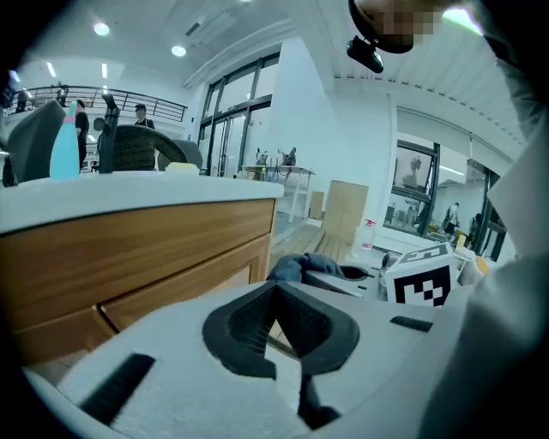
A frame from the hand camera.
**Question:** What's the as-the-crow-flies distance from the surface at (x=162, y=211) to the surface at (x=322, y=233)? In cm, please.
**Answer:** about 199.0 cm

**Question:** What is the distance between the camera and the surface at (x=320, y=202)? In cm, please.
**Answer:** about 218.3 cm

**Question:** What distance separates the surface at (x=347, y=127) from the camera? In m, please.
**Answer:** about 1.742 m

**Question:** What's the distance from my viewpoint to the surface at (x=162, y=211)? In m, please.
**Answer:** about 0.094 m

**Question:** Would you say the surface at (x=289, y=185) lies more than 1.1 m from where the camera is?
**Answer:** yes

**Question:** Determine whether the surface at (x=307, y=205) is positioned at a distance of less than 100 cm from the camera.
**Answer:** no

